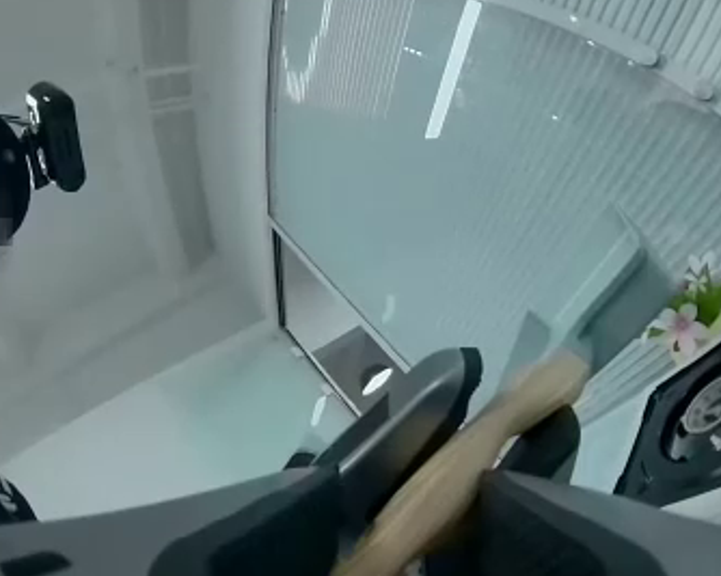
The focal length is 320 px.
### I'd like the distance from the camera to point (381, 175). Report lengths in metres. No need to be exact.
around 0.93 metres

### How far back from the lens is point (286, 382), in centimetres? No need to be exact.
around 208 centimetres

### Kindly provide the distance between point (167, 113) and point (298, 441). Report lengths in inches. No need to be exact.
around 88 inches

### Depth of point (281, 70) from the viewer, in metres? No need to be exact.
around 1.11 metres

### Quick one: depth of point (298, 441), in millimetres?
around 1824 millimetres

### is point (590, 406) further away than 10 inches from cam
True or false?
true

